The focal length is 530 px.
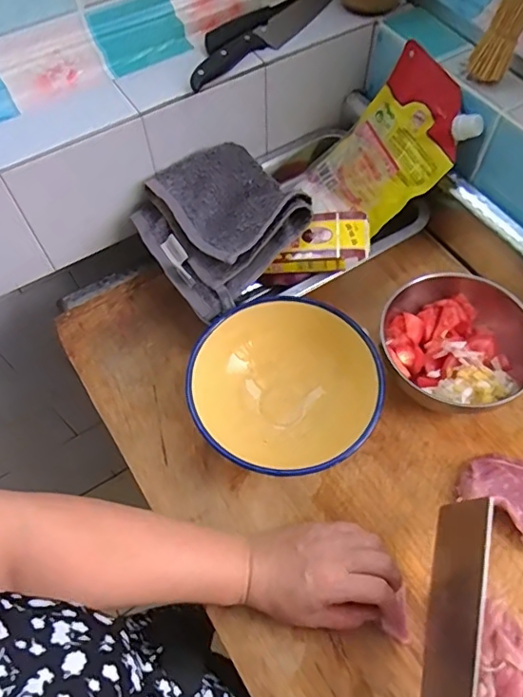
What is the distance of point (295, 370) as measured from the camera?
0.532 metres

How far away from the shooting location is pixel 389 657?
438 mm

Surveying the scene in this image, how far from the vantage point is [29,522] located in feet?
1.092

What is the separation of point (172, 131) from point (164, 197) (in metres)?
0.069

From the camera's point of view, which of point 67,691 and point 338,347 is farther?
point 338,347

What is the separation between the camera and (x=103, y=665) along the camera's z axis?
24.5cm

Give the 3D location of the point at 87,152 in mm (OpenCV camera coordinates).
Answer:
(-172, -195, 527)

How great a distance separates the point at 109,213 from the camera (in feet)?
1.979

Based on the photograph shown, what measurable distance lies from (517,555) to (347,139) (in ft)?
1.603

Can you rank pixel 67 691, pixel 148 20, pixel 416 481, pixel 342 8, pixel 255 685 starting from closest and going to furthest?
pixel 67 691 → pixel 255 685 → pixel 416 481 → pixel 148 20 → pixel 342 8

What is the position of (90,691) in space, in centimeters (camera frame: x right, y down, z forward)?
(-7.4, 14.9, 23.0)

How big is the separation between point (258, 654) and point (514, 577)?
0.232m

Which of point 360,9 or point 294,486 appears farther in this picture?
point 360,9

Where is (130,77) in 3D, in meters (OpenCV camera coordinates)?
(-0.137, -0.284, 0.555)

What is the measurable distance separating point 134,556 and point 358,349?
283 millimetres

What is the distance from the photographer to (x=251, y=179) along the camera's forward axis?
598 mm

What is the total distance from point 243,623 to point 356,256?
1.192ft

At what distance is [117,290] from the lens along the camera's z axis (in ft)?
2.052

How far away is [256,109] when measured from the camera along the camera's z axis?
603 millimetres

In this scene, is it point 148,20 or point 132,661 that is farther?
point 148,20

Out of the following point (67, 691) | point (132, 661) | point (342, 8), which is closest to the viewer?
point (67, 691)

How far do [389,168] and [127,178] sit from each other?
0.956 ft

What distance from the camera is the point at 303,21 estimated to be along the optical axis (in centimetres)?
60.7
